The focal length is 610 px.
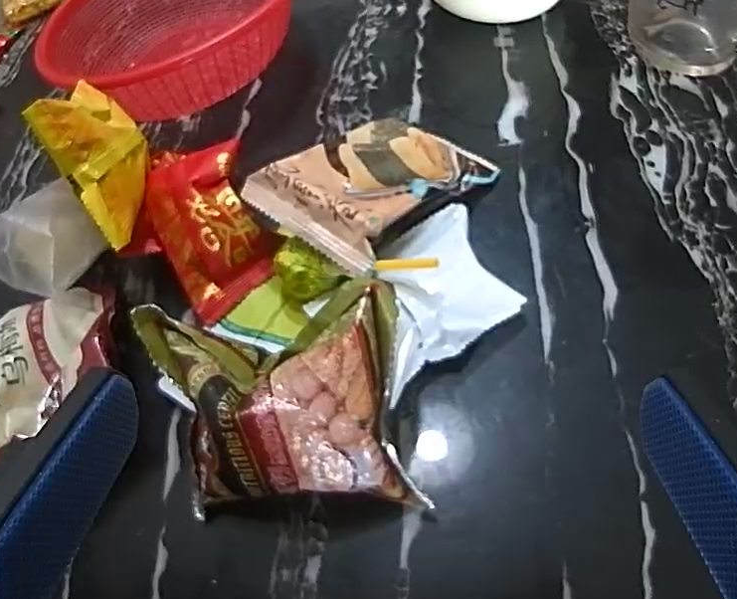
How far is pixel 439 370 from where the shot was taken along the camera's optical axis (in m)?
0.241

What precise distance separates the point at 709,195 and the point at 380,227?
16.6 centimetres

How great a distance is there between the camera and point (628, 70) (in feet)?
1.026

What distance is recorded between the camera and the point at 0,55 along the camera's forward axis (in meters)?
0.430

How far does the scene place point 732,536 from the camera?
0.240ft

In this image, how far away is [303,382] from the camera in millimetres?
184

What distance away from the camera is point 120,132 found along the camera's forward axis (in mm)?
251

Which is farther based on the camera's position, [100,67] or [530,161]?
[100,67]

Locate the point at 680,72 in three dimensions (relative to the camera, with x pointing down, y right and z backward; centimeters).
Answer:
(-12.6, 18.2, -30.3)

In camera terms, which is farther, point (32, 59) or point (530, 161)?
point (32, 59)

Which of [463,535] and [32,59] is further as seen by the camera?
[32,59]

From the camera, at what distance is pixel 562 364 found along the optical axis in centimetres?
23.3

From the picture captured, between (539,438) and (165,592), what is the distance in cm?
15.3

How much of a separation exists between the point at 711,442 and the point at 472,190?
0.215 meters

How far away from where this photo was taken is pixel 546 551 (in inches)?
7.80

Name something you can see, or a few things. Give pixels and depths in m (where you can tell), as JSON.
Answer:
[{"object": "beige seaweed-roll packet", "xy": [374, 176], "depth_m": 0.252}, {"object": "brown peanut bag", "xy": [301, 413], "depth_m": 0.182}, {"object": "empty red mesh basket", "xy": [173, 31]}, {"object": "red packet", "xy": [210, 231], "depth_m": 0.250}]

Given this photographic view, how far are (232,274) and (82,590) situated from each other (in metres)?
0.151

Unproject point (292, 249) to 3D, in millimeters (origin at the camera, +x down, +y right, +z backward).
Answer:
(-20, -30, -243)
